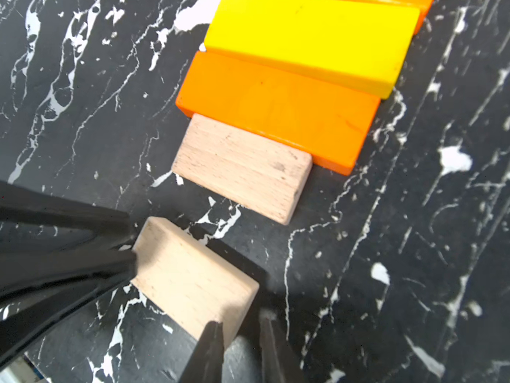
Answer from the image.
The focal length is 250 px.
The wood block located at x=193, y=284: how wide? Use inches. Tell me briefly. Answer: Roughly 1.2 inches.
real length of the wood block located at x=193, y=284? Use inches. Tell me briefly. Answer: About 2.3 inches.
What width must the gripper clear to close on the orange bar located at x=314, y=115? Use inches. Answer in a sentence. Answer: I'd put it at 1.2 inches.
Please tell me how long the orange bar located at x=314, y=115 is. Use inches. Tell me briefly. Answer: 3.5 inches, roughly.
Say the depth of the wood block located at x=193, y=284. Use inches. Tell me briefly. Answer: Looks like 4.0 inches.
